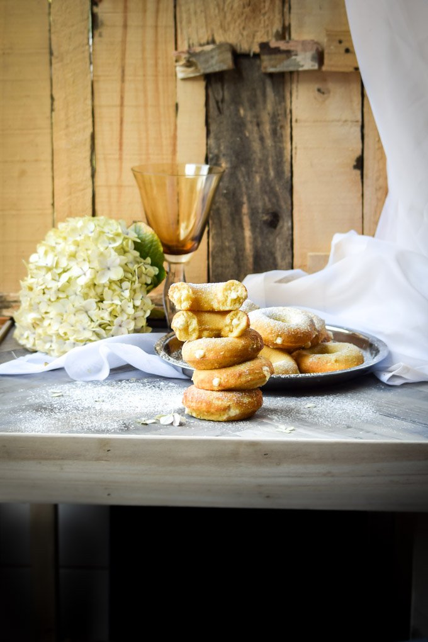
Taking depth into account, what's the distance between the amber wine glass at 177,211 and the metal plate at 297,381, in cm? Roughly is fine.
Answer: 32 centimeters
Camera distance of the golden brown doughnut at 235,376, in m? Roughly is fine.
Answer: 0.97 meters
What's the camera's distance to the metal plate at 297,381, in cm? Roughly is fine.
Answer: 105 centimeters
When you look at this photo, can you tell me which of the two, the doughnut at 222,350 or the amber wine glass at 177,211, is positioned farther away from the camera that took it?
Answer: the amber wine glass
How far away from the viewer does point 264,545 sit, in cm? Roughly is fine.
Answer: 149 centimeters
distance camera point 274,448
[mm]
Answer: 927 millimeters
